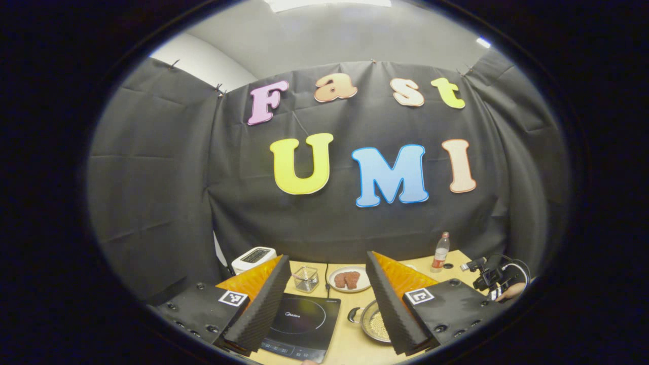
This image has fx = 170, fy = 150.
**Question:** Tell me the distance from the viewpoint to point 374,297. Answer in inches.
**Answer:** about 18.4 inches

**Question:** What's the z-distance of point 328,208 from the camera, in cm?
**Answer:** about 80.3 centimeters

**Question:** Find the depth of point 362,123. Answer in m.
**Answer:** about 0.773 meters

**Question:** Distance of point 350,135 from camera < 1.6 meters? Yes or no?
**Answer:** yes

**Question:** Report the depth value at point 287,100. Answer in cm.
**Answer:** about 86.6 centimeters

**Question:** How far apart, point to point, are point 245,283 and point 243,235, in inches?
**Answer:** about 38.8 inches

